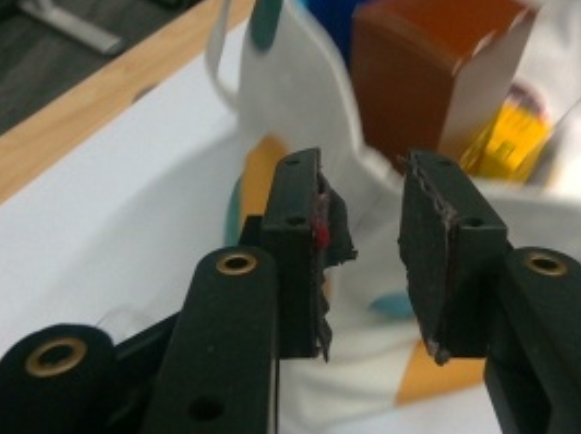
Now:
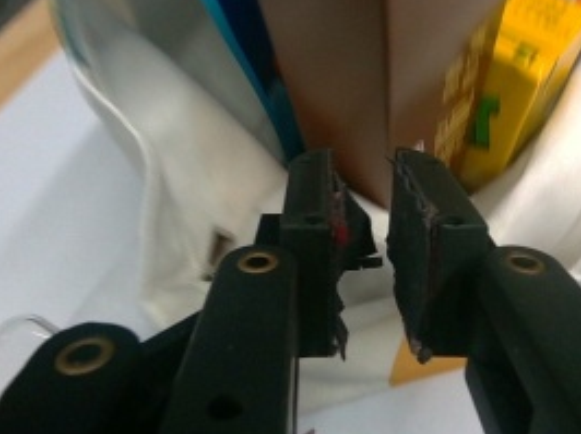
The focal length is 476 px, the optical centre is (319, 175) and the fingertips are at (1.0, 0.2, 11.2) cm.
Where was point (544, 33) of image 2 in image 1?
[517, 138]
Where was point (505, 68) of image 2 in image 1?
[492, 158]
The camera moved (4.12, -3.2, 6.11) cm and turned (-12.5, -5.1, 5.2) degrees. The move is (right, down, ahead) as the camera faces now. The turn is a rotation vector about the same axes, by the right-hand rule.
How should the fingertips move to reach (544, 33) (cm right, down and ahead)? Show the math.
Same point in image 1: (517, 138)
Lens distortion: small
Without the rotation = (517, 138) rotated by (12.5, 5.1, -5.2) degrees = (570, 4)
Shift in y = 4 − 33 = -29 px
Pixels from centre = 4 − 175 = -171 px
Depth = (focal length × move down − pixels from centre × move ahead) ÷ shift = (476 × (-3.2) − (-171) × 6.11) ÷ (-29) = (-1523.2 − (-1044.81)) ÷ (-29) = -478.39 ÷ (-29) = 16.5 cm
Right of the camera = (x − centre x) × depth ÷ focal length = (544 − 319) × 16.5 ÷ 476 = 7.8 cm
Down from the camera = (y − centre y) × depth ÷ focal length = (33 − 175) × 16.5 ÷ 476 = -4.9 cm
Offset = (right, down, depth) − fingertips = (7.8, -4.9, 16.5) − (1.0, 0.2, 11.2) = (6.8, -5.1, 5.3) cm
Between the fingers? no
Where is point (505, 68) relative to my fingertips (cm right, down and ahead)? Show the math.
Same point in image 1: (492, 158)
Lens distortion: small
Without the rotation = (492, 158) rotated by (12.5, 5.1, -5.2) degrees = (542, 30)
Shift in y = 30 − 68 = -38 px
Pixels from centre = 30 − 175 = -145 px
Depth = (focal length × move down − pixels from centre × move ahead) ÷ shift = (476 × (-3.2) − (-145) × 6.11) ÷ (-38) = (-1523.2 − (-885.95)) ÷ (-38) = -637.25 ÷ (-38) = 16.8 cm
Right of the camera = (x − centre x) × depth ÷ focal length = (505 − 319) × 16.8 ÷ 476 = 6.6 cm
Down from the camera = (y − centre y) × depth ÷ focal length = (68 − 175) × 16.8 ÷ 476 = -3.8 cm
Offset = (right, down, depth) − fingertips = (6.6, -3.8, 16.8) − (1.0, 0.2, 11.2) = (5.6, -4.0, 5.6) cm
Between the fingers? no
